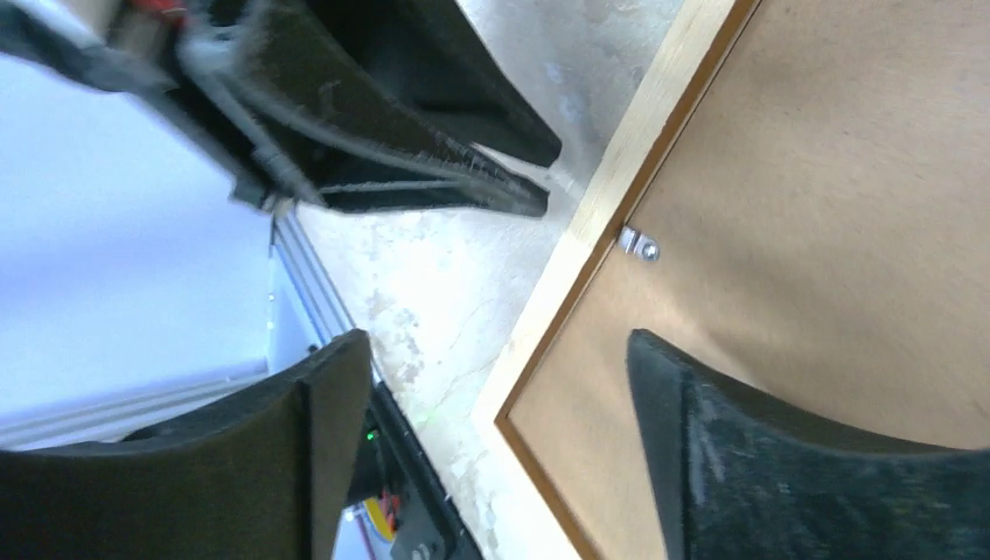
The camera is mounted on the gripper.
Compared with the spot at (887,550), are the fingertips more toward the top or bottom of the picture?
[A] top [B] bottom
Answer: A
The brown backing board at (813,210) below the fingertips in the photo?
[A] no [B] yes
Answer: A
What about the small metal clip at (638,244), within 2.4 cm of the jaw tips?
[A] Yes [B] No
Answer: B
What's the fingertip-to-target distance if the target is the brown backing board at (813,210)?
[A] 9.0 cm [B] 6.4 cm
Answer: A
